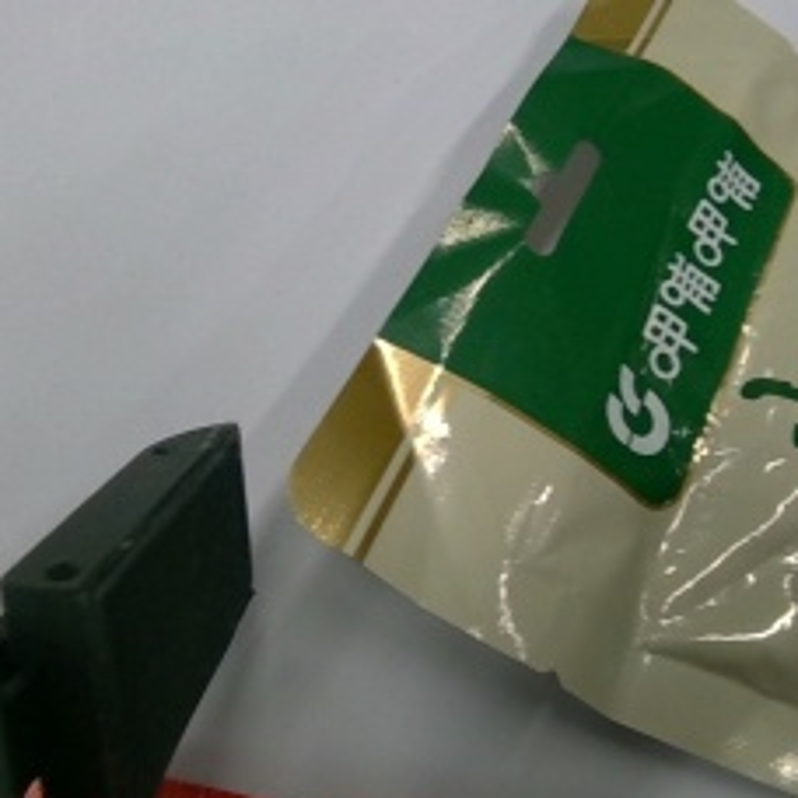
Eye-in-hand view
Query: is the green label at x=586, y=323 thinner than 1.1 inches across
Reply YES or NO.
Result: NO
